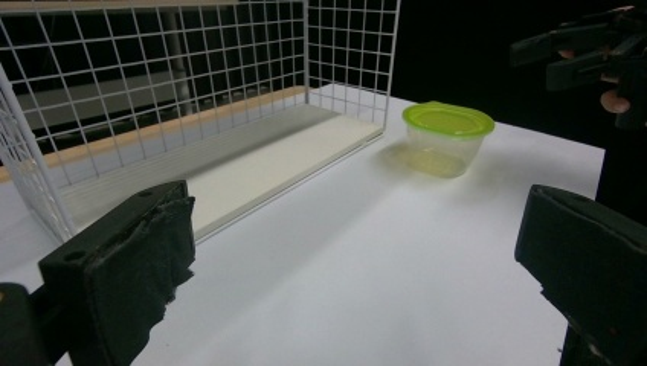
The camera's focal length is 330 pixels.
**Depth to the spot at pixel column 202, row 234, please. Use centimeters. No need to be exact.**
About 29 centimeters.

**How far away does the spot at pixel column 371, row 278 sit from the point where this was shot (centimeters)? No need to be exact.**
About 26 centimeters.

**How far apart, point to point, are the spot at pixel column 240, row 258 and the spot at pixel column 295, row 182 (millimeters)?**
About 120 millimeters.

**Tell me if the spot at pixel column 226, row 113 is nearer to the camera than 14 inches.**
No.

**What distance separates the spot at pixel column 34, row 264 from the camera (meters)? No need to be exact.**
About 0.25 meters.

